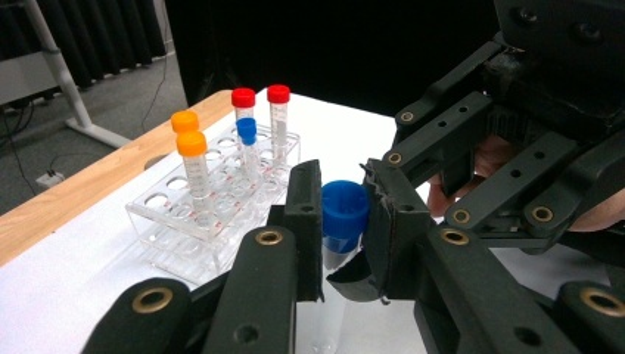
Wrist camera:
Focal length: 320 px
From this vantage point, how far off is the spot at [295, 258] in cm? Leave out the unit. 6.4
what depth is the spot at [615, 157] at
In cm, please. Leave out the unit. 9.5
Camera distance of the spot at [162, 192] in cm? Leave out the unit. 26.2
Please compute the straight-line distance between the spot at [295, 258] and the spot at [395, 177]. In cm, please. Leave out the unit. 3.9
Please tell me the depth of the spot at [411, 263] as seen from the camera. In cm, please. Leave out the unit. 7.5
